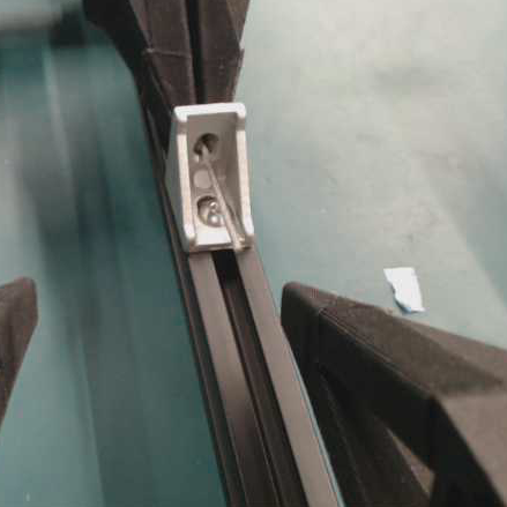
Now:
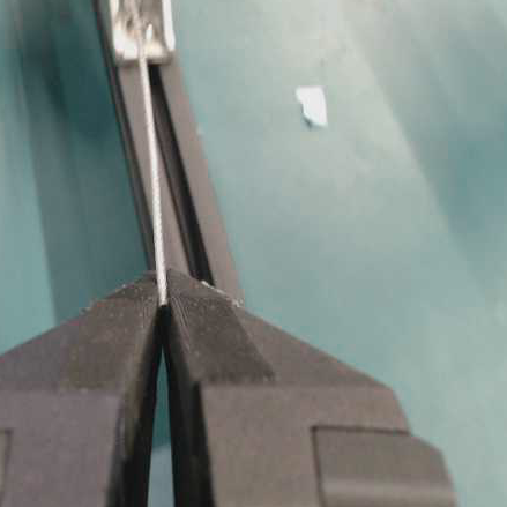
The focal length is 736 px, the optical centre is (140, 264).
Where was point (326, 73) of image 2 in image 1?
[416, 248]
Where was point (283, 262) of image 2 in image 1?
hidden
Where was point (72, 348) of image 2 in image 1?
on the gripper
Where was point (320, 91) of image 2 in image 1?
[412, 272]
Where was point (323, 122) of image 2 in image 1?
[419, 308]
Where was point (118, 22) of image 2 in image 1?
[188, 202]
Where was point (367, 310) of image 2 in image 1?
out of view
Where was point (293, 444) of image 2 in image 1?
on the gripper
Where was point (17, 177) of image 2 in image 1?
[68, 377]
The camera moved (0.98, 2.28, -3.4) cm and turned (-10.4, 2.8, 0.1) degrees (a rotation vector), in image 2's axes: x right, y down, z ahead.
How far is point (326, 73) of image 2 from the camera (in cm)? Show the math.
Match in image 1: (416, 248)
Lens distortion: small
Corrected for the turn = (416, 248) rotated by (10.4, -2.8, -0.1) degrees = (381, 113)
Disparity in x = 381 - 326 = 55 px
Pixels from centre = 381 - 140 = 241 px
Depth = (focal length * move right - pixels from centre * move ahead) / disparity = (736 * 0.98 - 241 * (-3.4)) / 55 = (721.28 - (-819.4)) / 55 = 1540.68 / 55 = 28.0 cm
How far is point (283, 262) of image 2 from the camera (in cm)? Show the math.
Match in image 1: hidden, so can't triangulate
Estimated depth ≈ 23.9 cm
